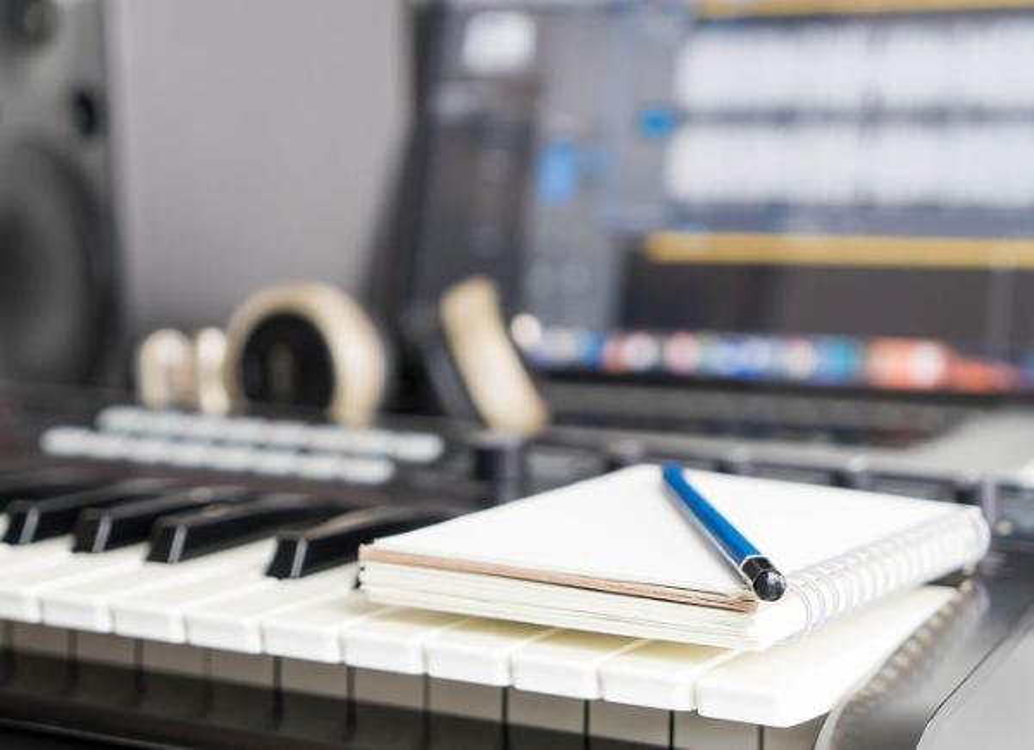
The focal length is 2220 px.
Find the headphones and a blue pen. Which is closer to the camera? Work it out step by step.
Headphones: pixel (343, 357), depth ≈ 99.6 cm
Blue pen: pixel (728, 538), depth ≈ 56.8 cm
Compare the depths: 56.8 < 99.6
Answer: blue pen
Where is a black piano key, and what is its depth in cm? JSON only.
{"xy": [233, 525], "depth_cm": 68.7}
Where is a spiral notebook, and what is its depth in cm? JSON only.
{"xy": [671, 559], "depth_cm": 56.8}
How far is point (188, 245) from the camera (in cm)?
118.5
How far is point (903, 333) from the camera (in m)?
1.019
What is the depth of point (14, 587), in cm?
61.9
